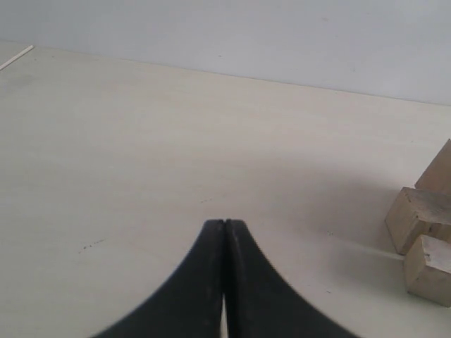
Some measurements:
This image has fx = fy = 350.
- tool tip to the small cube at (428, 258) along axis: 149 mm.
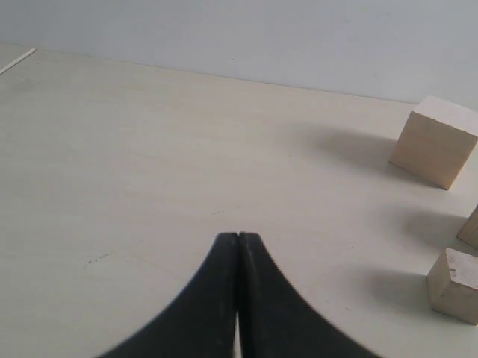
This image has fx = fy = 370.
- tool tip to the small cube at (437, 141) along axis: 325 mm.
